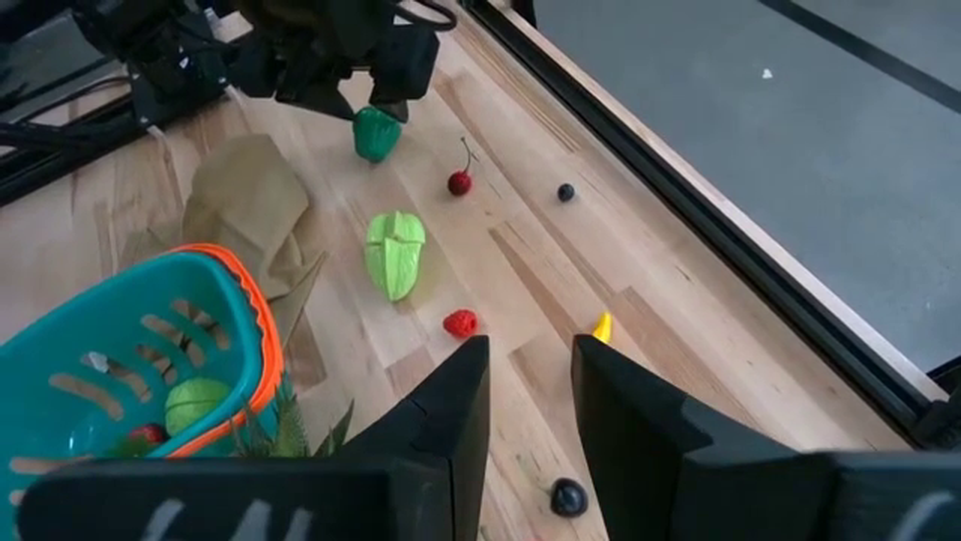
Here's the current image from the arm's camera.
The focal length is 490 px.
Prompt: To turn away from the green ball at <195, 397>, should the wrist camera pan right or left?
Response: right

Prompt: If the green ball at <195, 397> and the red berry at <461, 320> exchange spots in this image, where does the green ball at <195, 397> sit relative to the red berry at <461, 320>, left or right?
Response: right

